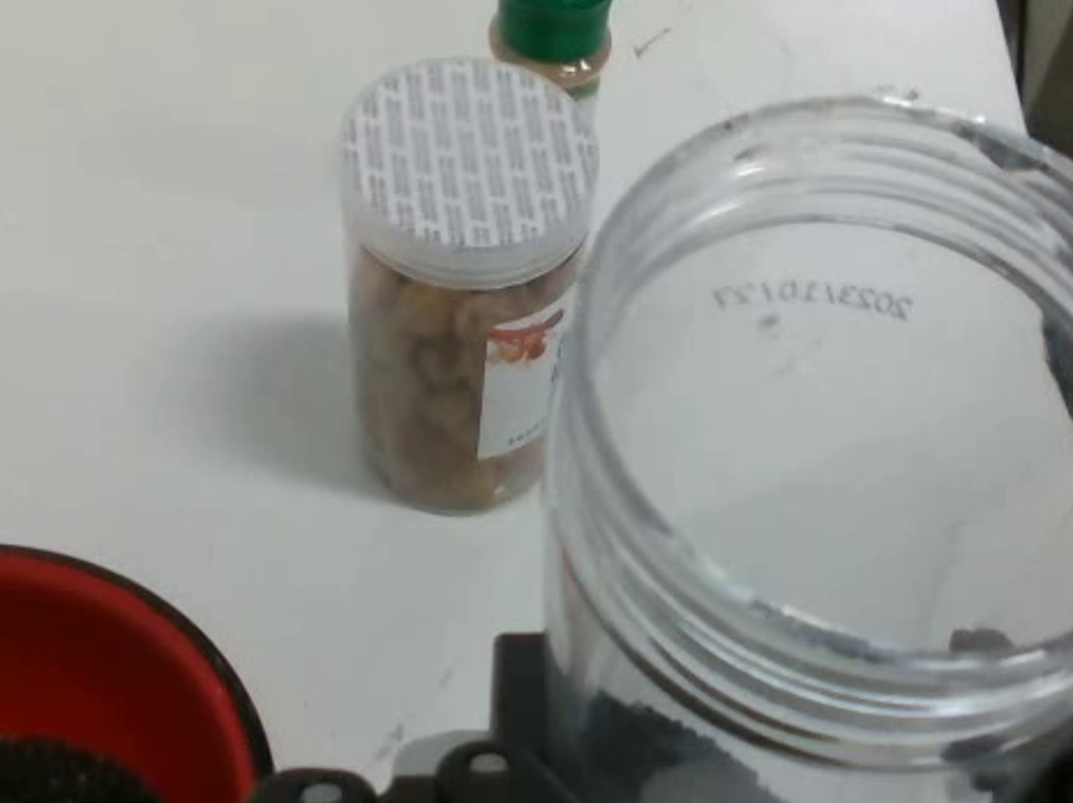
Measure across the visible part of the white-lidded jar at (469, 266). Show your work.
True size ≈ 13.1 cm
Edge pixels: (469, 58), (469, 508)
Size in pixels = 508 - 58 = 450 px
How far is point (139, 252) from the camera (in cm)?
47.4
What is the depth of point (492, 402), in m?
0.382
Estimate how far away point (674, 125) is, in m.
0.524
